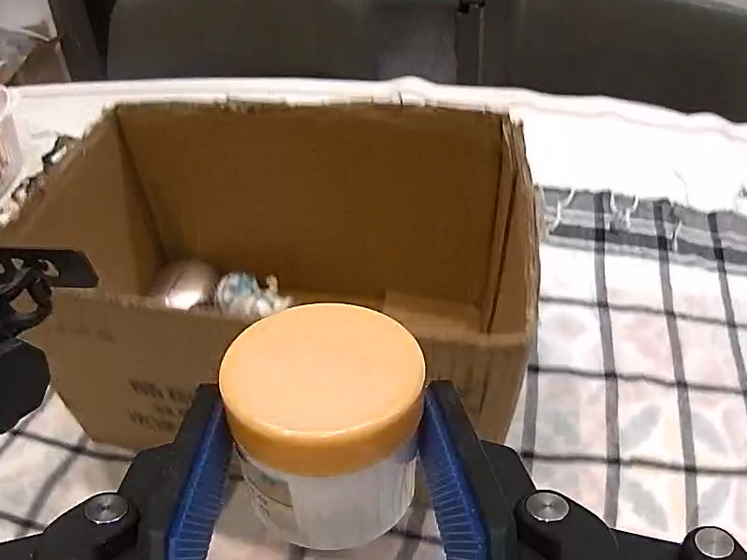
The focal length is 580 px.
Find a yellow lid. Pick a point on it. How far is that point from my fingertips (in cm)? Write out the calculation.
Where the fingertips would meet: at (327, 409), depth ≈ 12.9 cm
Yellow lid: at (321, 374), depth ≈ 10.8 cm
Forward = object depth - fingertip depth = 10.8 - 12.9 = -2.1 cm
Right of the fingertips ≈ -0.1 cm
Down from the fingertips ≈ -1.3 cm
Distance = √(forward² + right² + down²) = √((-2.1)² + (-0.1)² + (-1.3)²) = 2.5 cm
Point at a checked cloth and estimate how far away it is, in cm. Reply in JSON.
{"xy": [642, 430], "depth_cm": 29.2}
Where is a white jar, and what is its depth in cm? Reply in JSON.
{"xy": [329, 486], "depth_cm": 10.2}
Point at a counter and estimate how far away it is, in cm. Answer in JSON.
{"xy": [736, 355], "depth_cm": 31.6}
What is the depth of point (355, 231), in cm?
34.7
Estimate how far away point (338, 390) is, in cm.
10.4
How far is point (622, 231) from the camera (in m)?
0.42
